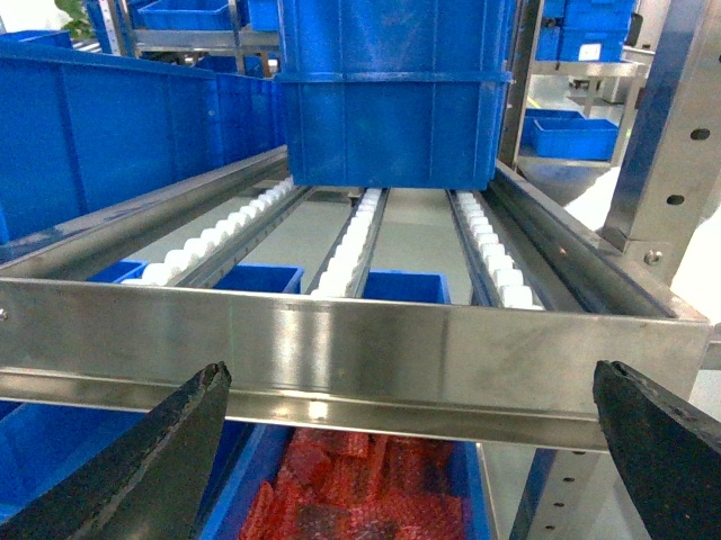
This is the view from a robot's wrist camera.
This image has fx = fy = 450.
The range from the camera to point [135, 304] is 11.3 inches.
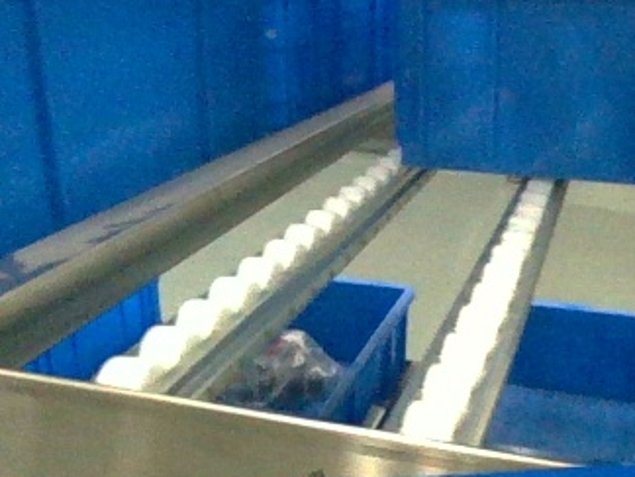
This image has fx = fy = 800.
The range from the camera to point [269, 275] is 20.3 inches.
